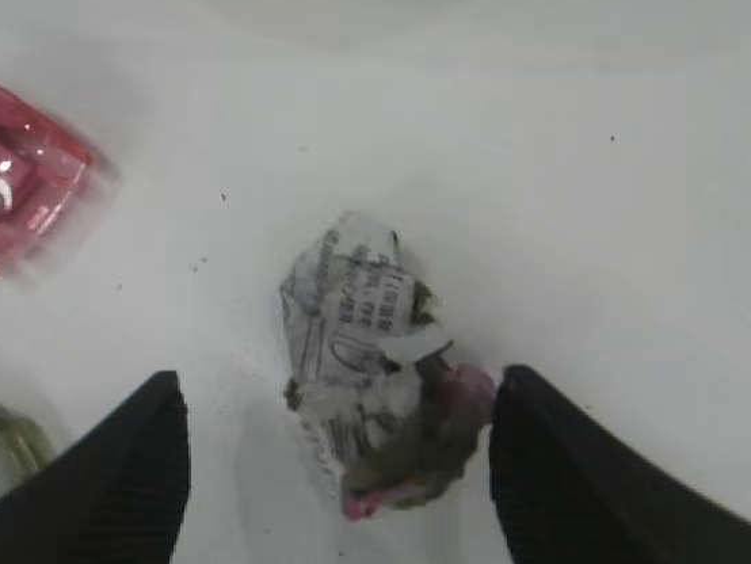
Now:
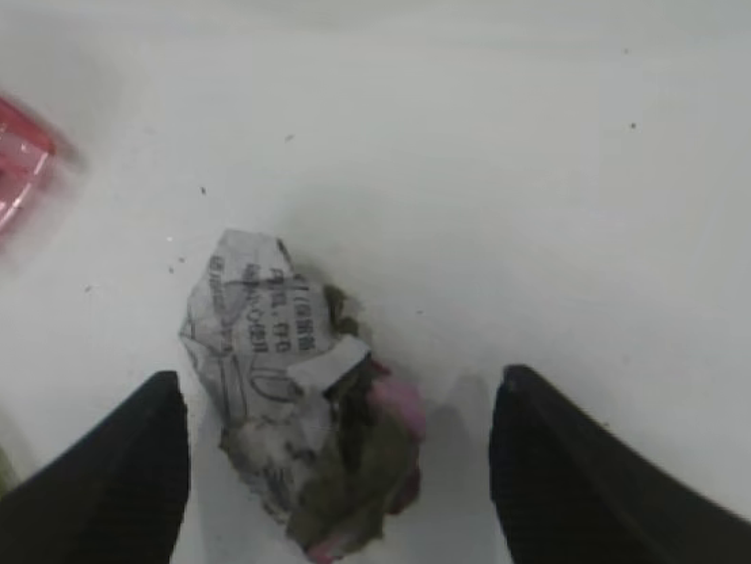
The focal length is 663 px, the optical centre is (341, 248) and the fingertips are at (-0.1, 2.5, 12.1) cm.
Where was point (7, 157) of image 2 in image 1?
[49, 168]
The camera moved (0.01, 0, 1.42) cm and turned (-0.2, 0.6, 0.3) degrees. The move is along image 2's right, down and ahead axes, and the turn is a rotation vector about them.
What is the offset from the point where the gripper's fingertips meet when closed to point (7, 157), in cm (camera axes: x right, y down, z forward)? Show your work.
Same point in image 1: (49, 168)
Lens distortion: small
With the camera's turn undone = (49, 168) rotated by (0.2, -0.6, -0.3) degrees = (40, 167)
Shift in x = 40 - 7 = 33 px
Pixels from centre = 40 - 341 = -301 px
Depth = (focal length * move right - pixels from centre * move ahead) / shift = (663 * 0.01 - (-301) * 1.42) / 33 = (6.63 - (-427.42)) / 33 = 434.05 / 33 = 13.2 cm
Right of the camera = (x - centre x) * depth / focal length = (7 - 341) * 13.2 / 663 = -6.6 cm
Down from the camera = (y - centre y) * depth / focal length = (157 - 248) * 13.2 / 663 = -1.8 cm
From the fingertips = (right, down, depth) - fingertips = (-6.6, -1.8, 13.2) - (-0.1, 2.5, 12.1) = (-6.5, -4.3, 1.1) cm
Between the fingers? no
